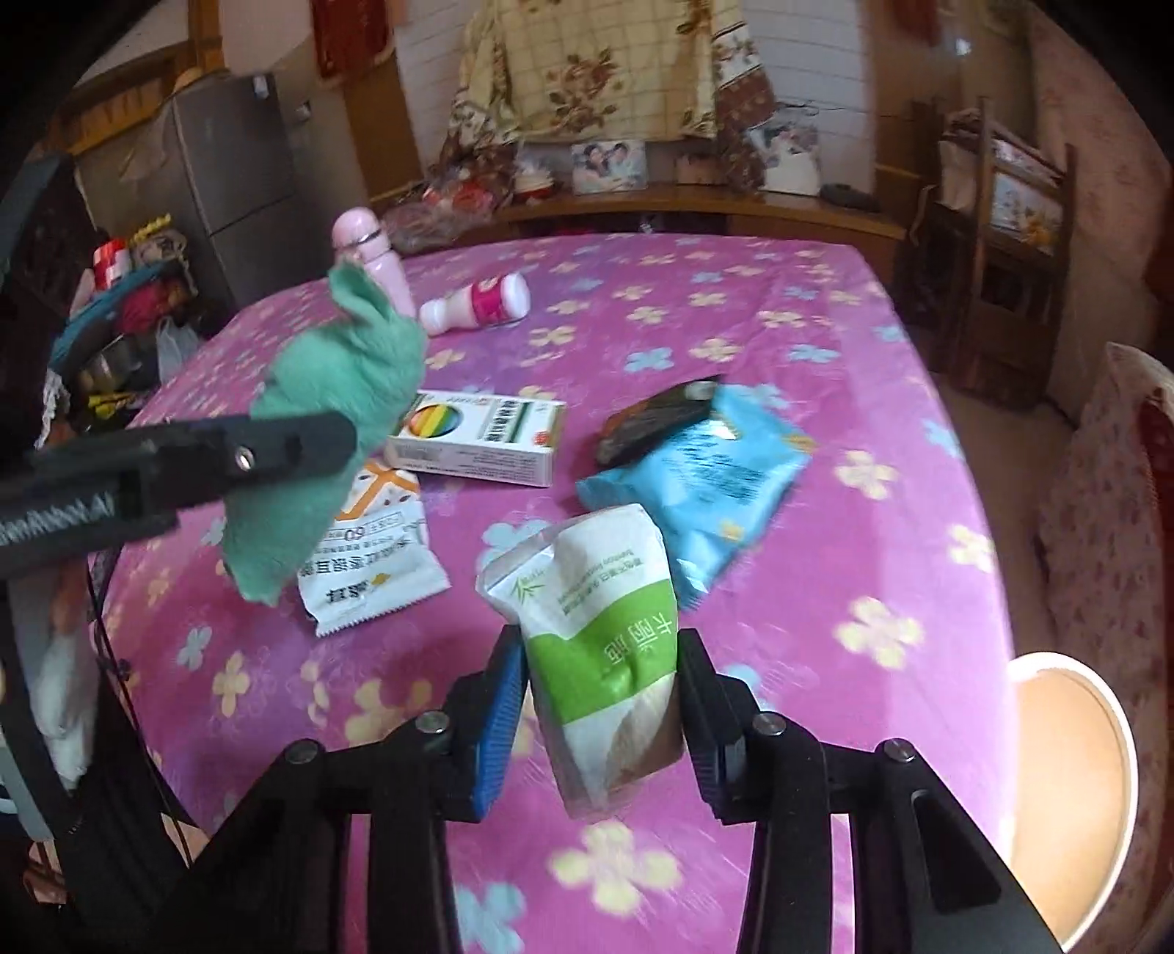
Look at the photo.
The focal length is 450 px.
Would pulling the orange-and-white packet at pixel column 371, row 566 toward the dark wrapper mean dragging it to the left in the image?
A) yes
B) no
-> B
Looking through the camera, which side of the dark wrapper does the orange-and-white packet at pixel column 371, row 566 sit on, right or left?
A) left
B) right
-> A
